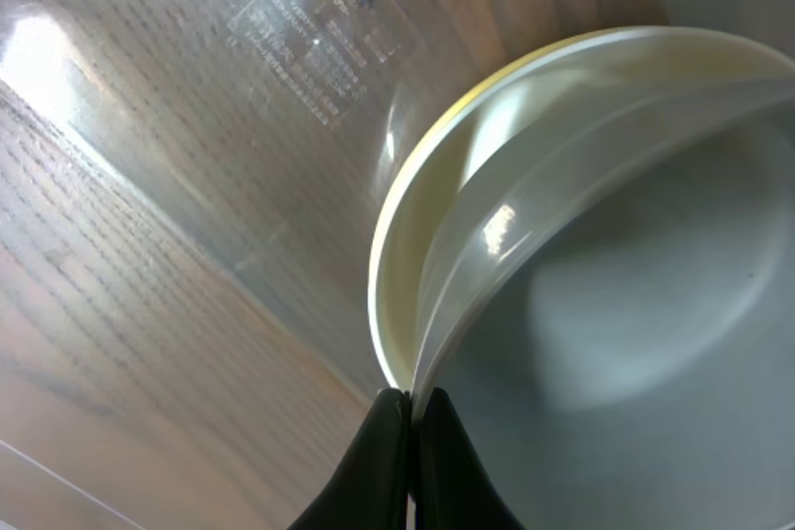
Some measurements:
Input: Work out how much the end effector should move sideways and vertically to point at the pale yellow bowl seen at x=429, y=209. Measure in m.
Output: The horizontal and vertical correction to target the pale yellow bowl seen at x=429, y=209 is 0.006 m to the right and 0.010 m up.
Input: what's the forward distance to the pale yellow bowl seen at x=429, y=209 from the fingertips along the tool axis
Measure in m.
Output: Moving straight along its axis, the tool tip reaches the level of the pale yellow bowl seen at x=429, y=209 after 0.085 m.
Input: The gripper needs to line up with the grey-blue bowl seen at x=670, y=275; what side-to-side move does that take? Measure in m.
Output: Measured sideways from the fingers, the position of the grey-blue bowl seen at x=670, y=275 is 0.076 m to the right.
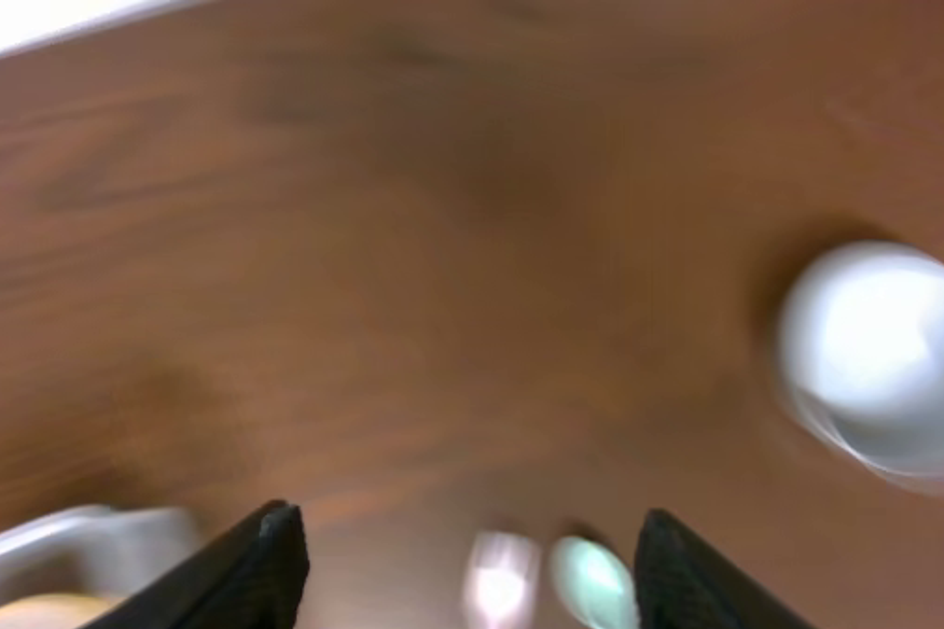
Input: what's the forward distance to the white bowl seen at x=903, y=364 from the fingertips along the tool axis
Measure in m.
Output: Moving straight along its axis, the tool tip reaches the level of the white bowl after 0.254 m.
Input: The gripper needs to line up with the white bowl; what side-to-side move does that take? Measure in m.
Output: Measured sideways from the fingers, the position of the white bowl is 0.267 m to the right.
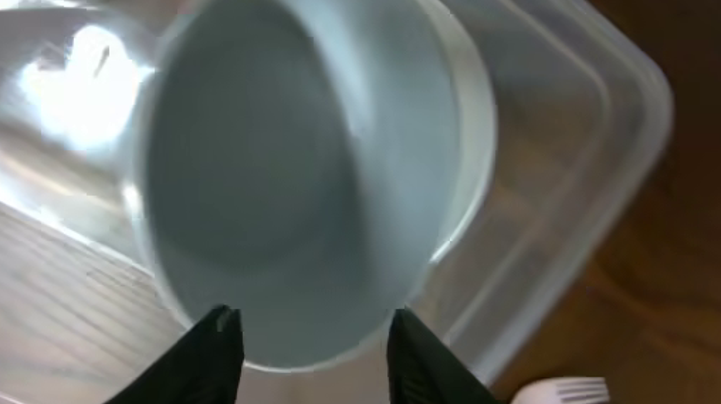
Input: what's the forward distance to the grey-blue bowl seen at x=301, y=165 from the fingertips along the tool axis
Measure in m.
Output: Moving straight along its axis, the tool tip reaches the level of the grey-blue bowl seen at x=301, y=165 after 0.109 m.
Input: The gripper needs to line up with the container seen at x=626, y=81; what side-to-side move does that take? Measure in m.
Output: Measured sideways from the fingers, the position of the container seen at x=626, y=81 is 0.153 m to the right.
